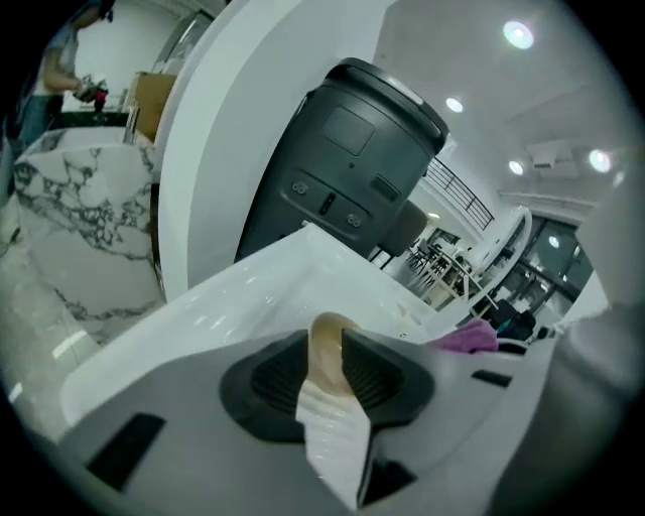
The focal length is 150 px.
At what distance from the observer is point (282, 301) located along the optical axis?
19.5 centimetres

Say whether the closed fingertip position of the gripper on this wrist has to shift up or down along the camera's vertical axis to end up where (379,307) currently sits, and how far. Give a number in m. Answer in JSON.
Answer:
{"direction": "down", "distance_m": 0.062}

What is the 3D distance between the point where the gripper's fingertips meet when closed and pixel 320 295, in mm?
151

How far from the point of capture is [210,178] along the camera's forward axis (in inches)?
11.07

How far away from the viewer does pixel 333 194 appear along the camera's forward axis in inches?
19.32

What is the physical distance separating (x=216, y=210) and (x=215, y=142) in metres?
0.183

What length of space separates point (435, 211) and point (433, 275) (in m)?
3.711

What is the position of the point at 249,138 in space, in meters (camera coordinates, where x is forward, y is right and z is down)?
(0.297, -0.182, -0.288)

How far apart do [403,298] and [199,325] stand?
41.2 centimetres

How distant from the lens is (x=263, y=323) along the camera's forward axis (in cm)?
15.7

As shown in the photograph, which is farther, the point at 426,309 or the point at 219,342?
the point at 426,309

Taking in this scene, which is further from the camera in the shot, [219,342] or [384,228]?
[384,228]

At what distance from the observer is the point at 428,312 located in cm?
36.7

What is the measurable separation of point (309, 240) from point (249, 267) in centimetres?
18.4

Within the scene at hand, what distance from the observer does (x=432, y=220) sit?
4.266 meters

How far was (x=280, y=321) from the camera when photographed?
0.176m

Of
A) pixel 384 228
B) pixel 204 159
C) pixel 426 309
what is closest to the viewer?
pixel 204 159

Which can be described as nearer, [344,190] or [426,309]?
[426,309]

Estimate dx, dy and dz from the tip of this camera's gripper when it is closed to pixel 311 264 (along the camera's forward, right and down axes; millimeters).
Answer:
(184, -31, -36)

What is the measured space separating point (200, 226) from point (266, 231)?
0.250 metres

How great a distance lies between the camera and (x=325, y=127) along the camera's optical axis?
0.398 m

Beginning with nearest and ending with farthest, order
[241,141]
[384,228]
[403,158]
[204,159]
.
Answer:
[204,159] → [241,141] → [403,158] → [384,228]

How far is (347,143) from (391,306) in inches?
19.25

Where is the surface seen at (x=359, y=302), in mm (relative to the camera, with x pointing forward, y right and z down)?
(299, 73, 97)

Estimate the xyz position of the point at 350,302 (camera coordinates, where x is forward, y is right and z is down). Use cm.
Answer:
(28.9, 5.2, 9.3)

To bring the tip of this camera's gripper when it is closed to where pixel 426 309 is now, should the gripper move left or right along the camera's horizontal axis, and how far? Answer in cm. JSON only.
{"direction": "right", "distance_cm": 28.5}

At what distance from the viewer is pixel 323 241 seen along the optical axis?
1.201 ft
